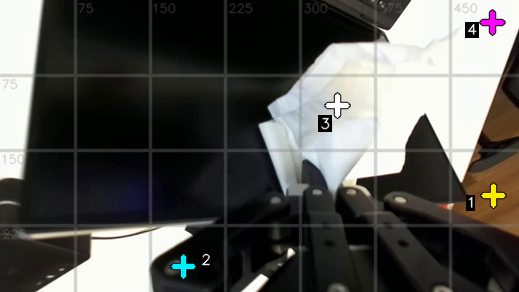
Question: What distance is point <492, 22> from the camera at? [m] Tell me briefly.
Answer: In this image, the depth of point <492, 22> is roughly 0.452 metres.

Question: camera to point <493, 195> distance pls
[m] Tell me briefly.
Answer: Measured from the camera, point <493, 195> is 1.434 metres away.

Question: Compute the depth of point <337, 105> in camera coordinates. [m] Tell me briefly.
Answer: From the lens, point <337, 105> is about 0.156 metres away.

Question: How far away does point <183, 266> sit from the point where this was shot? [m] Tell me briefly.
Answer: The distance between the lens and point <183, 266> is 0.085 metres.

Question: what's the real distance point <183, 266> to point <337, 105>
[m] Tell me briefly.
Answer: The 3D distance between point <183, 266> and point <337, 105> comes to 0.109 metres.

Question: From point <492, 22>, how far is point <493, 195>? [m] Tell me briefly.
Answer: The Euclidean distance from point <492, 22> to point <493, 195> measures 1.316 metres.

